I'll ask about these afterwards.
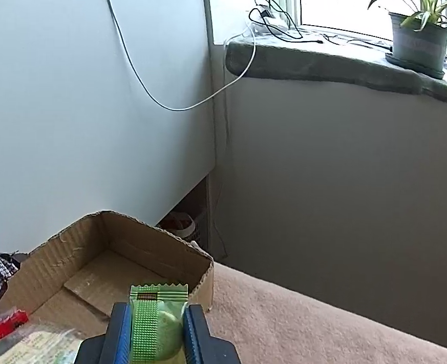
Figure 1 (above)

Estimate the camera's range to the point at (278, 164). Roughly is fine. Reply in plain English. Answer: From the viewpoint of this photo, the point at (278, 164) is 74 centimeters away.
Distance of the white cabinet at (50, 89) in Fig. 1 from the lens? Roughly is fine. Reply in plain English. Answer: The estimated depth of the white cabinet at (50, 89) in Fig. 1 from the camera is 34 centimeters.
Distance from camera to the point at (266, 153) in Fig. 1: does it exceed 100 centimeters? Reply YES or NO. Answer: NO
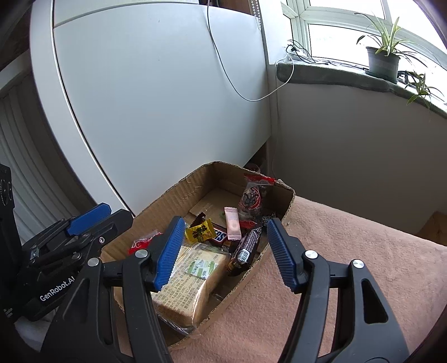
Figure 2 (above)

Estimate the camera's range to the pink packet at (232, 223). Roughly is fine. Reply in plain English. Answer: Seen from the camera, the pink packet at (232, 223) lies at a depth of 24 centimeters.
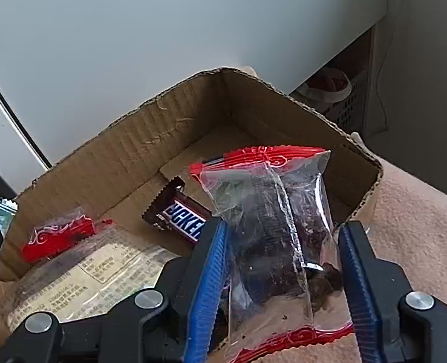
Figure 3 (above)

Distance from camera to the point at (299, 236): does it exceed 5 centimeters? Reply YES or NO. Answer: YES
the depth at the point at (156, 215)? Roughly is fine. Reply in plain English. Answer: The z-distance from the camera to the point at (156, 215) is 27 centimeters.
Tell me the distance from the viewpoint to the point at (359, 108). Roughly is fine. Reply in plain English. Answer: The point at (359, 108) is at a depth of 81 centimeters.
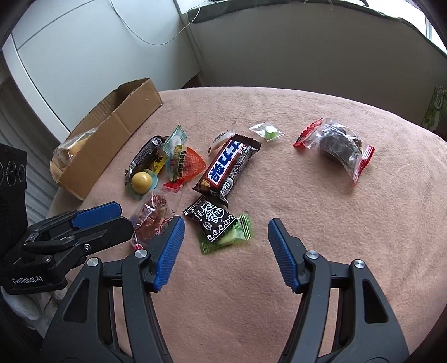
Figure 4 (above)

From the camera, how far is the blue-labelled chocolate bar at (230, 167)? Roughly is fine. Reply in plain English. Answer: The camera sees the blue-labelled chocolate bar at (230, 167) at a depth of 16 centimeters.
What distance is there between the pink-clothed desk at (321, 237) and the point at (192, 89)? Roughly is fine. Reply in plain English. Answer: The straight-line distance between the pink-clothed desk at (321, 237) and the point at (192, 89) is 33 centimeters.
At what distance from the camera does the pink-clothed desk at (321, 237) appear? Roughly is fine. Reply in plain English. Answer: The photo places the pink-clothed desk at (321, 237) at a depth of 12 centimeters.
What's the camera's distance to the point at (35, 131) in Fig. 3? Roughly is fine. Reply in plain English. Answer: The range from the camera to the point at (35, 131) in Fig. 3 is 29 centimeters.
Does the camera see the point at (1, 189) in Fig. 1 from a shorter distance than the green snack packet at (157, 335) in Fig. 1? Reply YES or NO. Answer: NO
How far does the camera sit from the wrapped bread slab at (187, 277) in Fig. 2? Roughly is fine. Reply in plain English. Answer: The camera sees the wrapped bread slab at (187, 277) in Fig. 2 at a depth of 15 centimeters.
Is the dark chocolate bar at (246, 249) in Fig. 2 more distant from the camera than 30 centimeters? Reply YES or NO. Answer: NO
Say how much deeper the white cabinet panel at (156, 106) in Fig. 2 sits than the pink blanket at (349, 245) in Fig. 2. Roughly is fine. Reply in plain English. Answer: The white cabinet panel at (156, 106) in Fig. 2 is farther from the camera than the pink blanket at (349, 245) in Fig. 2 by 8 centimeters.
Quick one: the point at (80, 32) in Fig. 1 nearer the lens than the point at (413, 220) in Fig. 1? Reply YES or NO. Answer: YES
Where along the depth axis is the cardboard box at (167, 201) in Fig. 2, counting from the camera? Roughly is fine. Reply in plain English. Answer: The cardboard box at (167, 201) in Fig. 2 has a depth from the camera of 27 centimeters.
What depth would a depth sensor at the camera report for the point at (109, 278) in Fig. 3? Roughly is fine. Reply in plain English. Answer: From where the picture was taken, the point at (109, 278) in Fig. 3 is about 20 centimeters away.
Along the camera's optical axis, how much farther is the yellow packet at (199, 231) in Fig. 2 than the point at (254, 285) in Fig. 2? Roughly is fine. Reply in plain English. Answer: Depth-wise, the yellow packet at (199, 231) in Fig. 2 exceeds the point at (254, 285) in Fig. 2 by 4 centimeters.
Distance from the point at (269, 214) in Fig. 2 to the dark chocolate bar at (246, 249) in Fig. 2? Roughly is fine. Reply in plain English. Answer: The dark chocolate bar at (246, 249) in Fig. 2 and the point at (269, 214) in Fig. 2 are 9 centimeters apart.
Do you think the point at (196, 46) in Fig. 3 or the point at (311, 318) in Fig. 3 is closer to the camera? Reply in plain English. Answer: Between the point at (196, 46) in Fig. 3 and the point at (311, 318) in Fig. 3, the one closer to the camera is the point at (311, 318) in Fig. 3.
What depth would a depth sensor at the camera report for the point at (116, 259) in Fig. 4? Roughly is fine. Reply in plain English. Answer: The range from the camera to the point at (116, 259) in Fig. 4 is 15 centimeters.
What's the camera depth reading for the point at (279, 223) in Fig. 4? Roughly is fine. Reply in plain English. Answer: From where the picture was taken, the point at (279, 223) in Fig. 4 is about 11 centimeters away.
